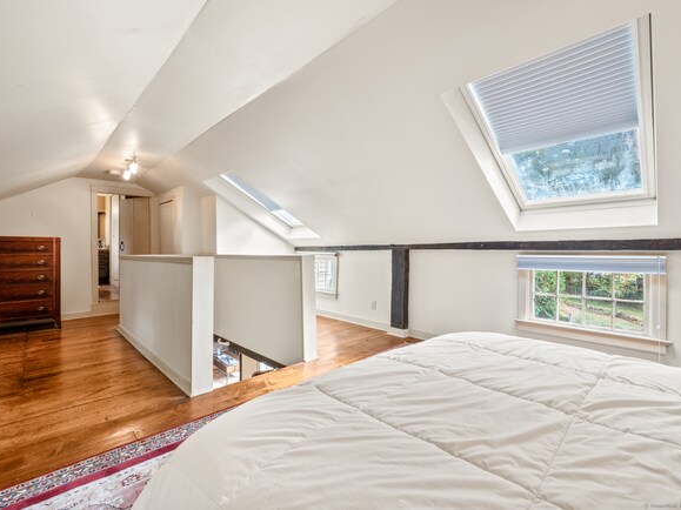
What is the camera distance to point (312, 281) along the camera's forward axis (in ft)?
10.1

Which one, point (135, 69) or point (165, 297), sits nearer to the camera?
point (135, 69)

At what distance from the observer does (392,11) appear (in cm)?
192

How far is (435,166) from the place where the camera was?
292cm

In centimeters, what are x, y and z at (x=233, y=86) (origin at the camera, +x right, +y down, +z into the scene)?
(-74, -117, 233)

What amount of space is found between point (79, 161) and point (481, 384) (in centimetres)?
473

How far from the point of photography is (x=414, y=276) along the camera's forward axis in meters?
4.16

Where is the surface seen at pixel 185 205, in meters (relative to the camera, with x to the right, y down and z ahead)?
(-2.56, -0.82, 5.54)

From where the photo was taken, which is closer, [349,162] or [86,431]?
[86,431]

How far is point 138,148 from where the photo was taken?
394cm

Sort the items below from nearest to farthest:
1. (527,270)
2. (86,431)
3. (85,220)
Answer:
(86,431) < (527,270) < (85,220)

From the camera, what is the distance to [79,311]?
5090 mm

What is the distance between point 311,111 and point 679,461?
9.39 feet

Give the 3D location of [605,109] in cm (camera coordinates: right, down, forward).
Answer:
(166, -92, 220)

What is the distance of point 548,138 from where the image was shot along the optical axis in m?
2.48

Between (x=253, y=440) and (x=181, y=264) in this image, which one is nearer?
(x=253, y=440)

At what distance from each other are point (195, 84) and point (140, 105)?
0.70 m

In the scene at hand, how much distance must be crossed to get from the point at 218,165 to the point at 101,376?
2.76 m

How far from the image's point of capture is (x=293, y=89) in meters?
2.70

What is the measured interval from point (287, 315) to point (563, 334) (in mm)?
2441

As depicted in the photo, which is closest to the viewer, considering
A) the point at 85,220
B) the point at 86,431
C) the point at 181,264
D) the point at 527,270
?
the point at 86,431

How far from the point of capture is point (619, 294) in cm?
279

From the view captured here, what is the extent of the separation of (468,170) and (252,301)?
96.6 inches
